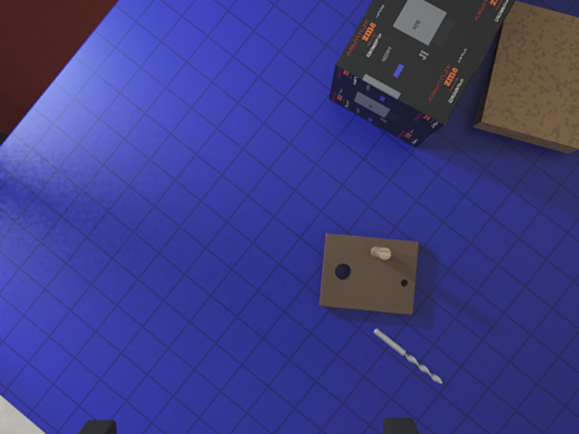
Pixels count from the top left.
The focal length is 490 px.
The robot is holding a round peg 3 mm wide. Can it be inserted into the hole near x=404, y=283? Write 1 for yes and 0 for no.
1
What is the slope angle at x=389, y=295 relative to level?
0°
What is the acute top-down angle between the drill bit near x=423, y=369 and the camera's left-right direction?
38°
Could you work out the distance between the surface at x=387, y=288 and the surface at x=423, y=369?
70 mm
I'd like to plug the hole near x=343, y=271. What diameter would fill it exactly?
13 mm
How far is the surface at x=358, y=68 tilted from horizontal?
0°
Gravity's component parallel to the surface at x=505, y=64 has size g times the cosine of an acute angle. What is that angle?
80°
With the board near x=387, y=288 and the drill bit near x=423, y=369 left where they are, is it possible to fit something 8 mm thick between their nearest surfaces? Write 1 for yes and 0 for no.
1
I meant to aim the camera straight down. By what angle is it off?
3°
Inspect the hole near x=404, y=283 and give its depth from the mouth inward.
9 mm
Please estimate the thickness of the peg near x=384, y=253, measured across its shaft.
8 mm
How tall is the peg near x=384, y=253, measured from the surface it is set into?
40 mm
